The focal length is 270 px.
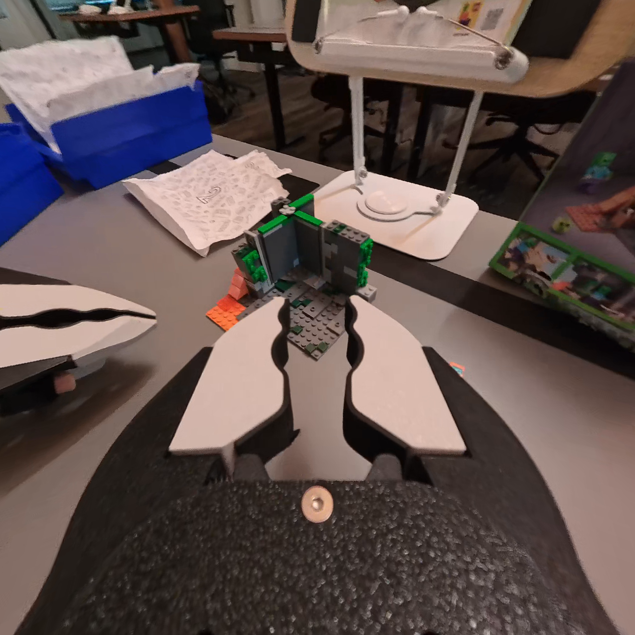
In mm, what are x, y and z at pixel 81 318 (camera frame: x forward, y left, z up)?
(190, 168, -1)

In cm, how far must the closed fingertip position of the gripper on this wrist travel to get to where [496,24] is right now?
26.7

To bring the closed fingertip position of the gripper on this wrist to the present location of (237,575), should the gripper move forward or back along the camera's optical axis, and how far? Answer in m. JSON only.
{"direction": "back", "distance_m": 0.103}

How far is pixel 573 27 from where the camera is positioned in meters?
0.191

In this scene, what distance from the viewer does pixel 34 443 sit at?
0.692ft

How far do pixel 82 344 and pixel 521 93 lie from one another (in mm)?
386

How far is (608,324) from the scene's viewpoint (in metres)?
0.233

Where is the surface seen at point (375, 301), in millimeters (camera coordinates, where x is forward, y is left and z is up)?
(286, -63, 17)

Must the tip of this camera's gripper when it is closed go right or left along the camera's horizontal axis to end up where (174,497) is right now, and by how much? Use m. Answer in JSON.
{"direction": "left", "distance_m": 0.029}

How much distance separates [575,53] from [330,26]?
0.738ft

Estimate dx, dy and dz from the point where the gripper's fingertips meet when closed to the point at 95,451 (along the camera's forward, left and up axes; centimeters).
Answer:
(6.0, 17.1, -11.2)

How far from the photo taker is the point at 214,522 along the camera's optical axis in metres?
0.047

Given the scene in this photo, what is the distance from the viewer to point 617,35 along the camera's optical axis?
182mm

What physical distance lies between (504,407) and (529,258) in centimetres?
15.5

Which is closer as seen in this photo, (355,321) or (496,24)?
(355,321)

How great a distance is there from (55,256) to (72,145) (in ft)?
0.653

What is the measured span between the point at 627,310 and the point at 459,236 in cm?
17.3

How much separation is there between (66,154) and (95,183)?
0.054m

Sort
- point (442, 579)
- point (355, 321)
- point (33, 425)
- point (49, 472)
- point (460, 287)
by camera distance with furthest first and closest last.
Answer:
point (460, 287)
point (33, 425)
point (49, 472)
point (355, 321)
point (442, 579)

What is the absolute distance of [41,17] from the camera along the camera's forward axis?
2.773m

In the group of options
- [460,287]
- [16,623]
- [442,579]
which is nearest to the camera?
[442,579]

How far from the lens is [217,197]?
0.423m

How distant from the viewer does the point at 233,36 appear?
158.6cm

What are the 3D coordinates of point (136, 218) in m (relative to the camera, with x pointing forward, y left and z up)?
(0.414, 0.282, 0.154)

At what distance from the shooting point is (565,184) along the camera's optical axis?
0.224 m

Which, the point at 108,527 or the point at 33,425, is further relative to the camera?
the point at 33,425

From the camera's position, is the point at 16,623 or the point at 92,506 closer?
the point at 92,506
